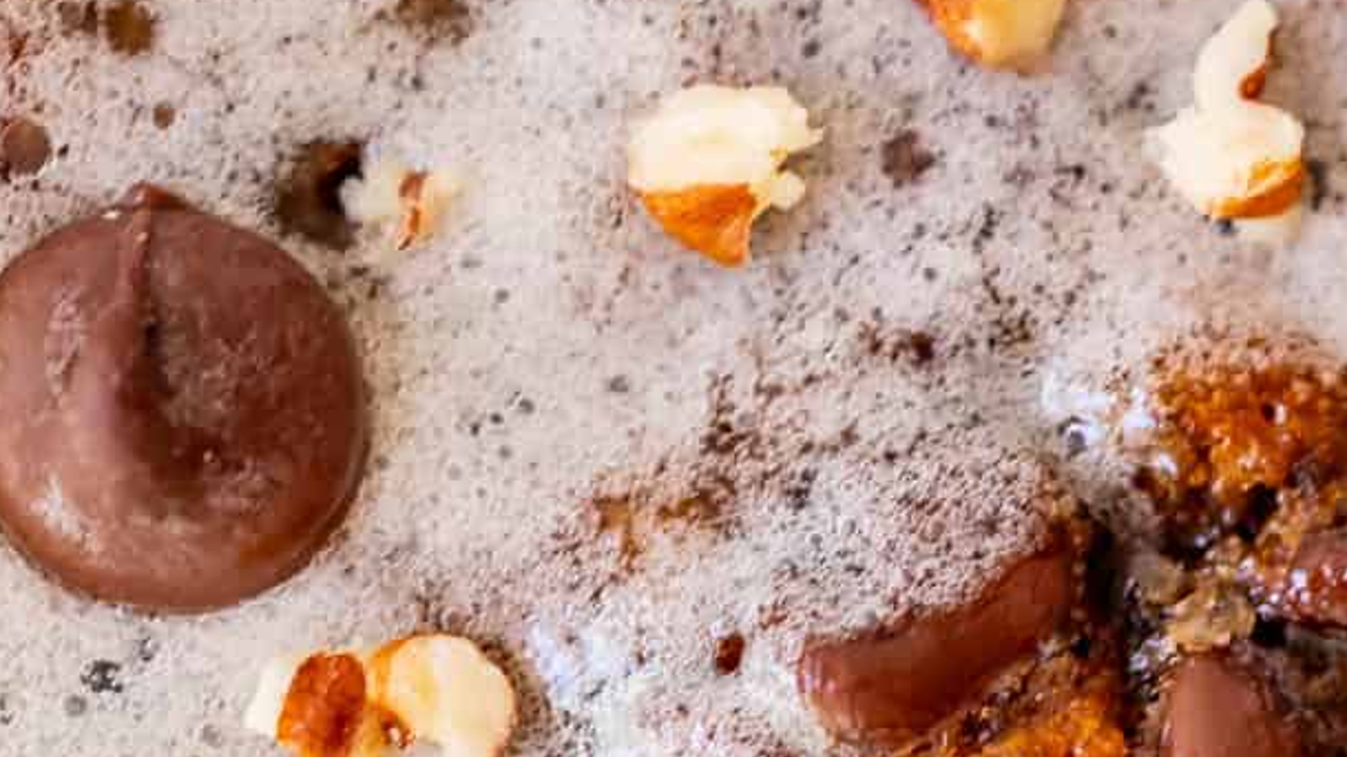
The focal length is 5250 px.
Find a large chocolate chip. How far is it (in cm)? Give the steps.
Pixel: (160, 406)
Opposite edges: (21, 253), (304, 563)
Apparent size = sqrt((304 - 21)^2 + (563 - 253)^2) = 420 px
Real size ≈ 1.1 cm
Depth = focal length * real size / apparent size = 5250 * 1.1 / 420 = 13.8 cm
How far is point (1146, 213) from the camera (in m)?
0.144
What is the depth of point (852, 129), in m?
0.144
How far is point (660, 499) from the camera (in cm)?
14.2
